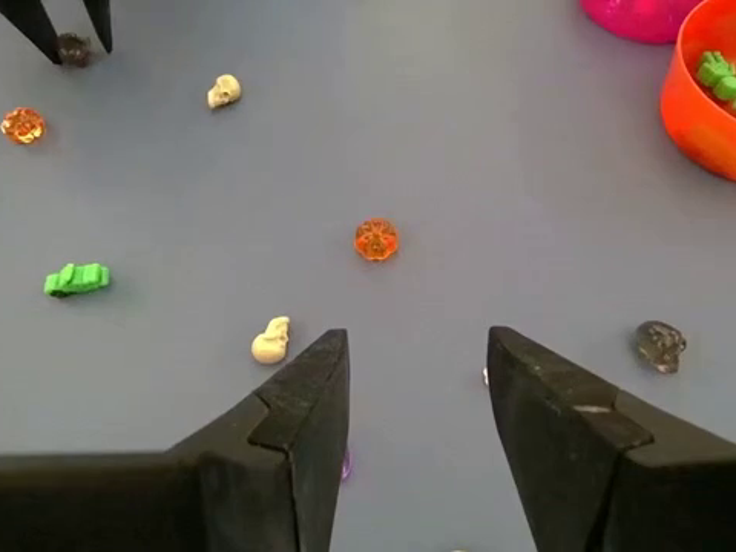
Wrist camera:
### In the wrist camera image, does the dark skull near 660,345 need to be moved right or left to be at the orange pumpkin?
left

### Which direction on screen, down or up, brings the orange bowl near 692,124 to the dark skull near 660,345?
down

### To drag the cream skull near 273,338 across to the orange pumpkin, does it go up or down in the image?
up

### To get to the cream skull near 273,338, must the dark skull near 660,345 move right or left in the picture?
left

### Keeping the orange bowl near 692,124 where it is, which way must the cream skull near 273,338 be moved to reach it, right or left?
right

### Would a 30cm forward shift leave the gripper's fingertips beyond the cream skull near 273,338?
Yes.

